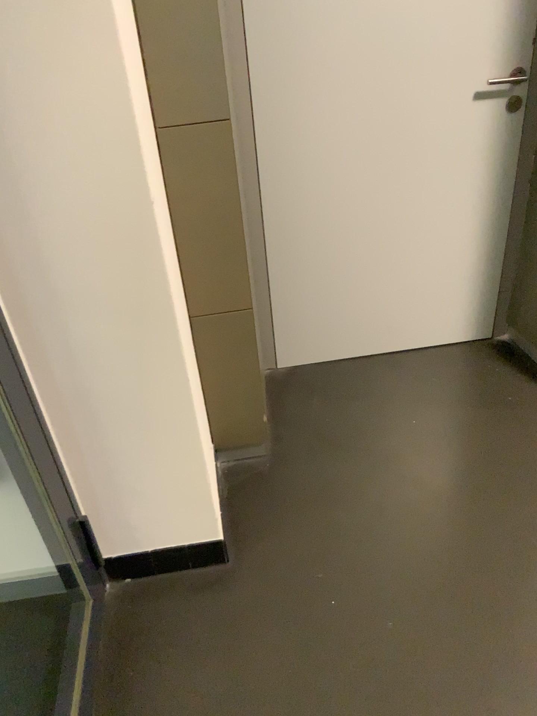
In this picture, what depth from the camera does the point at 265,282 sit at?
7.23 feet

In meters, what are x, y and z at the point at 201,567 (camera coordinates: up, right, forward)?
(-0.60, -0.18, 1.65)

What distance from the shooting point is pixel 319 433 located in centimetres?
209

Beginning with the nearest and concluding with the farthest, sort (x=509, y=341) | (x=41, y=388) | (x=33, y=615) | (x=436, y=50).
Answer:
1. (x=41, y=388)
2. (x=33, y=615)
3. (x=436, y=50)
4. (x=509, y=341)

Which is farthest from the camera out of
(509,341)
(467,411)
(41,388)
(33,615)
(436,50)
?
(509,341)

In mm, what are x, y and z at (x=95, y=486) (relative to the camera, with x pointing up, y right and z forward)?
(-337, -425, 1475)

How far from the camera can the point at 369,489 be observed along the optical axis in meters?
1.85

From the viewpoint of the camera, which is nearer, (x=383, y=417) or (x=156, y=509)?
(x=156, y=509)

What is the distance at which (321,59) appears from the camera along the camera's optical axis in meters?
1.80

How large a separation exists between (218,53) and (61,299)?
696mm

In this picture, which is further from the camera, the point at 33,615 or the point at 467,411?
the point at 467,411

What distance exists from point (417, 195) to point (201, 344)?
952mm

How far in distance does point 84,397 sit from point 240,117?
1.05 m

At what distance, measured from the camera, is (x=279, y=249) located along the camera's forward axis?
7.00 ft

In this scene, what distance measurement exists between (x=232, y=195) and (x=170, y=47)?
1.19 feet

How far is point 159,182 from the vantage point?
1.18m

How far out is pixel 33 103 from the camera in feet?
3.25

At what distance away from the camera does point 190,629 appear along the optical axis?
1.51 meters

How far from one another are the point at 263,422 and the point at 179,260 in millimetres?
676

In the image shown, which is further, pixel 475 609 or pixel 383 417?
pixel 383 417

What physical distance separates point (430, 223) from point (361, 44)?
66cm

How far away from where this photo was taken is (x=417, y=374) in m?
2.32

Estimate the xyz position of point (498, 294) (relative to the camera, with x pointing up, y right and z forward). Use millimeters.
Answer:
(222, 903, 2340)
